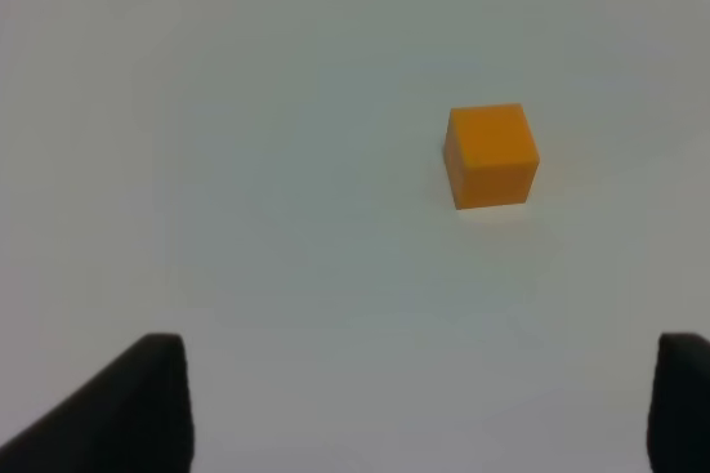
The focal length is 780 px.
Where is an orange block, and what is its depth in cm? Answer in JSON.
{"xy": [492, 157], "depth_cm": 39.3}
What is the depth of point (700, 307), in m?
0.396
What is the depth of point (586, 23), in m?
0.530
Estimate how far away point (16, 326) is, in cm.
35.8
